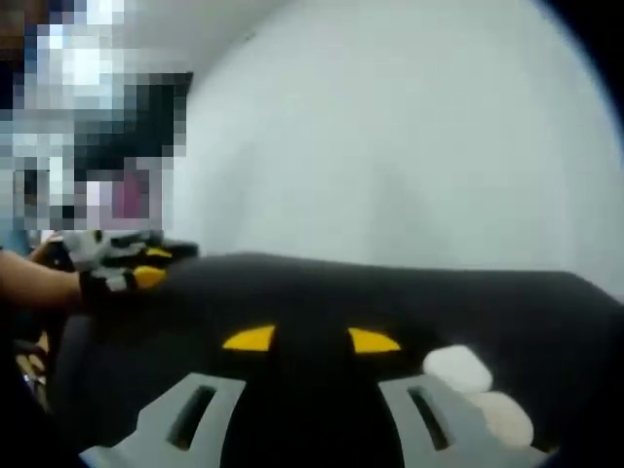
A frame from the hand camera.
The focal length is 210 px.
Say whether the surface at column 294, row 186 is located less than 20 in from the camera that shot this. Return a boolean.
false

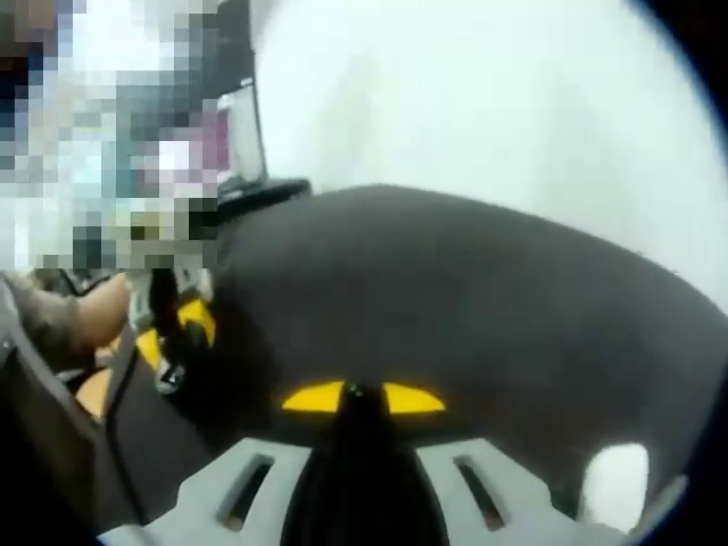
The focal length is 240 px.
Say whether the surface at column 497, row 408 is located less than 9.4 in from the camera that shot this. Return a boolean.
true

